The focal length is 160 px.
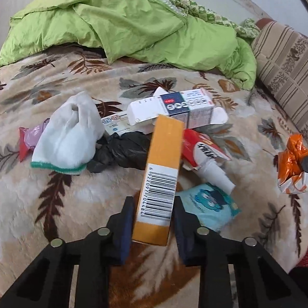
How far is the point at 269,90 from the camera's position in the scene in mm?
594

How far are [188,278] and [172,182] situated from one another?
3.84 inches

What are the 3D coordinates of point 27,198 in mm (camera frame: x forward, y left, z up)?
(124, 134, -45)

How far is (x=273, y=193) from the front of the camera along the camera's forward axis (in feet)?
0.695

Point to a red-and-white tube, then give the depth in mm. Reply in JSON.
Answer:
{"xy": [203, 150], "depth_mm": 182}

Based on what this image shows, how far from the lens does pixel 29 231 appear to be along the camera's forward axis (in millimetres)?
103

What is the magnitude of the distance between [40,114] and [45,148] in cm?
13.2

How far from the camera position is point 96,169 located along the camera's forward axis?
155 mm

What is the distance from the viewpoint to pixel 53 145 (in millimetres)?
128

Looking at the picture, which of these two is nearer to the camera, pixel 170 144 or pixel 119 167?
pixel 170 144

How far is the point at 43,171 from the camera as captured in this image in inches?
5.94

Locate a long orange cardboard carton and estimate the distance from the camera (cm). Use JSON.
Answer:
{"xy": [160, 173], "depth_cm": 11.3}

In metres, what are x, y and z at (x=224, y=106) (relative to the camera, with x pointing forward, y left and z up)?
(0.371, -0.181, 0.123)

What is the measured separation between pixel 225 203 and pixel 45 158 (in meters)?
0.185

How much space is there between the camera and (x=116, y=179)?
172 millimetres

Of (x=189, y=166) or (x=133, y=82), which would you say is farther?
(x=133, y=82)

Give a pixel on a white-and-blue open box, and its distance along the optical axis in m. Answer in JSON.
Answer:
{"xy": [180, 108], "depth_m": 0.190}

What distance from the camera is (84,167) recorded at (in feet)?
0.466

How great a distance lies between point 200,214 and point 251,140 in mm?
251

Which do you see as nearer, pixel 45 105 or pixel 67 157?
pixel 67 157
